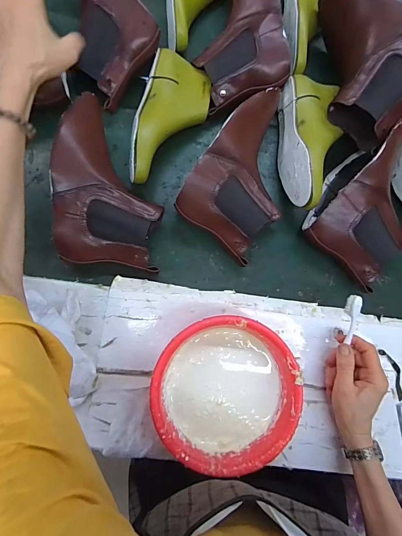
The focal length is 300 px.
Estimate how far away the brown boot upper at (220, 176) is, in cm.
47.7
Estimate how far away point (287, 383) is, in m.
0.378
